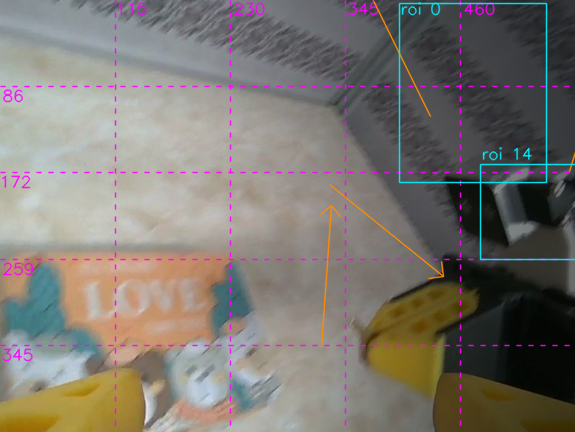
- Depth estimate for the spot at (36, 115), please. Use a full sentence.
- The z-distance from the camera to the spot at (36, 115) is 17.2 inches.
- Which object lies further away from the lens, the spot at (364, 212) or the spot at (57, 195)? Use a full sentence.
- Between the spot at (364, 212) and the spot at (57, 195), the one lying at greater depth is the spot at (364, 212).
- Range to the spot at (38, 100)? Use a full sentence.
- Seen from the camera, the spot at (38, 100) lies at a depth of 17.7 inches.
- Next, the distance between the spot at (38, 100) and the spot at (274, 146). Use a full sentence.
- As the crow flies, the spot at (38, 100) to the spot at (274, 146) is 12.8 inches.
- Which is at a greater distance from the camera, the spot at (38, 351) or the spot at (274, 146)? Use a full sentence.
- Checking the spot at (38, 351) against the spot at (274, 146), the farther from the camera turns out to be the spot at (274, 146).
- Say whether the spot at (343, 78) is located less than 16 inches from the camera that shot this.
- No.
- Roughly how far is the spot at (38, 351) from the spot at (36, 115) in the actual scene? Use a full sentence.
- Going straight from the spot at (38, 351) to the spot at (36, 115) covers 11.4 inches.
